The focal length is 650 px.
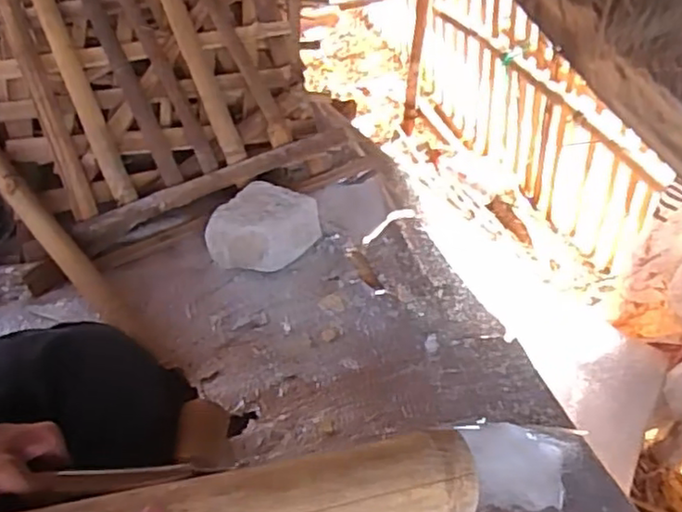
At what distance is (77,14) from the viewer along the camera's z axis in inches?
42.29

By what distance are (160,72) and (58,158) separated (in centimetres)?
22.3

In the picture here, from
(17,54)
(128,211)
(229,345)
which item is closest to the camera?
(229,345)

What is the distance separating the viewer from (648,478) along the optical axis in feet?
3.98

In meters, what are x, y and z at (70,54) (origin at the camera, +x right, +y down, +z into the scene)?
(-0.452, -0.338, 1.056)

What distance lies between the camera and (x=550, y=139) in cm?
180.9

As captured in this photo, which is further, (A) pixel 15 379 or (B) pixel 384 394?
(B) pixel 384 394

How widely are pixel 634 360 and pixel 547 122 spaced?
0.79m

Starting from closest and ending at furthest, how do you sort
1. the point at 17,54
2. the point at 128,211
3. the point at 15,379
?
the point at 15,379 < the point at 128,211 < the point at 17,54

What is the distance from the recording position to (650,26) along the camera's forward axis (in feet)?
3.55

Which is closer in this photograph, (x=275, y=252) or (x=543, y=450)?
(x=543, y=450)

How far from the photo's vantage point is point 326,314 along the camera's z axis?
0.86 meters

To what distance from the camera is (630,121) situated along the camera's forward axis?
121.2 centimetres

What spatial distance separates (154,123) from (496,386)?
66.1 cm

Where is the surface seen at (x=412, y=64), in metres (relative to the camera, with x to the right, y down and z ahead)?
(0.250, -0.671, 2.283)

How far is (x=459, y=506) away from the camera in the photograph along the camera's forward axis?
610 millimetres

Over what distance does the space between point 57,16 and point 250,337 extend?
67.2 cm

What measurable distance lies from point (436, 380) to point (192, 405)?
0.29 meters

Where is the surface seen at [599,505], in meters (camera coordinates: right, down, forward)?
(0.257, 0.248, 0.658)

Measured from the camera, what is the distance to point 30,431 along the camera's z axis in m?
0.55

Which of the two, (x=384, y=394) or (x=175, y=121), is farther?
(x=175, y=121)

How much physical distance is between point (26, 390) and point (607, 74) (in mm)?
1131

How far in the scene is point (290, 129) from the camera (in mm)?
1078
